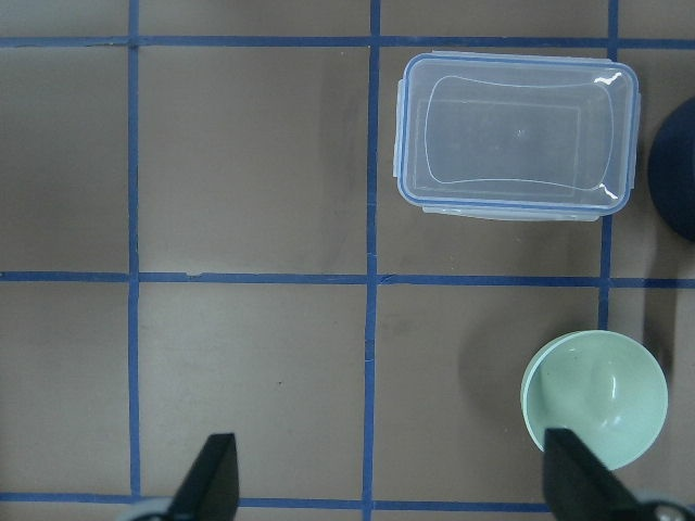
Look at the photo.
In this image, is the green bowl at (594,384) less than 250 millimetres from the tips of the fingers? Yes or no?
no
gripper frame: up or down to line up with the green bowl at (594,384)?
down
